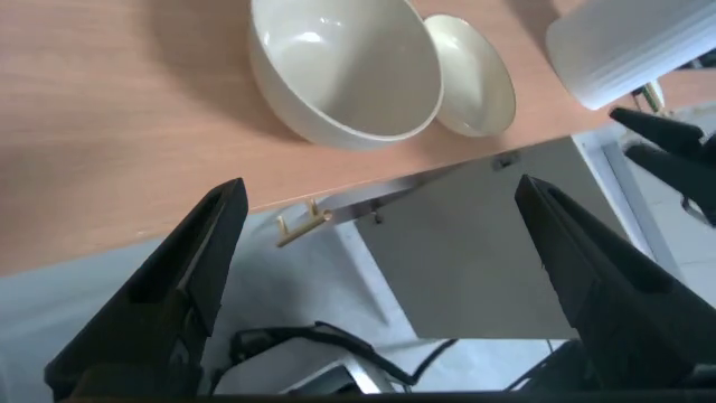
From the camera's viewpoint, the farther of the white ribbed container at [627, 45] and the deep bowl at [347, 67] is the white ribbed container.
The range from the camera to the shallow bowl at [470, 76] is 410 millimeters.
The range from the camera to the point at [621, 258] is 88 millimeters.
